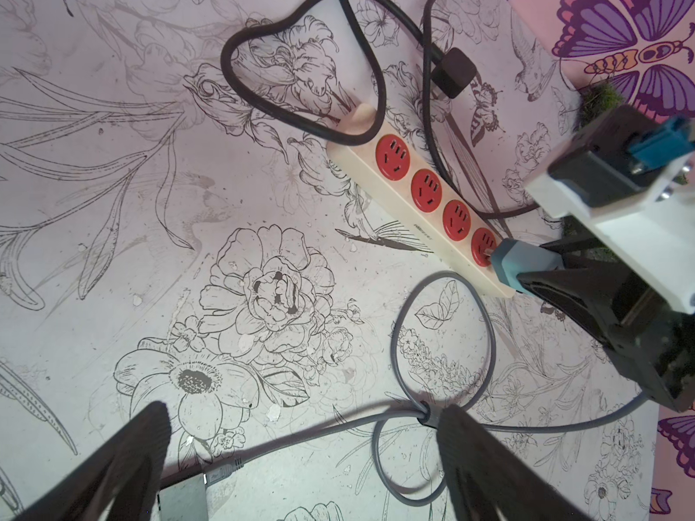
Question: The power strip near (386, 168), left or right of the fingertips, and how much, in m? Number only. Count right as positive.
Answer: +0.067

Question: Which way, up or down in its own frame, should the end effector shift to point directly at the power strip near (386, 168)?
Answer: up

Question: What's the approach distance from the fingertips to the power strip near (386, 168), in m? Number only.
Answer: 0.190

